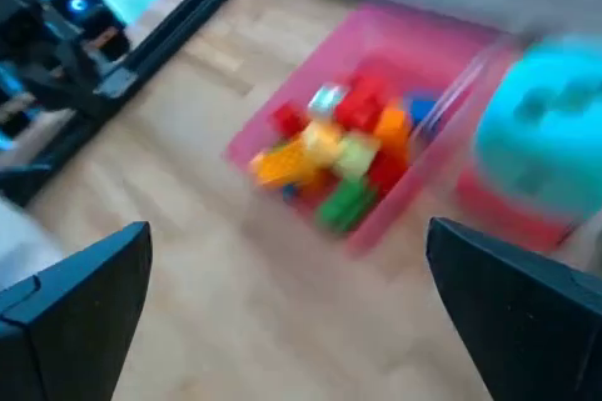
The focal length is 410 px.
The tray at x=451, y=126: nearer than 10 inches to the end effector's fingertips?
no
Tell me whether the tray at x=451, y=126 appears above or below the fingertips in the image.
above
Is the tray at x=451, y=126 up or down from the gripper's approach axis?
down
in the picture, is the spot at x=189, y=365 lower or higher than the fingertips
lower
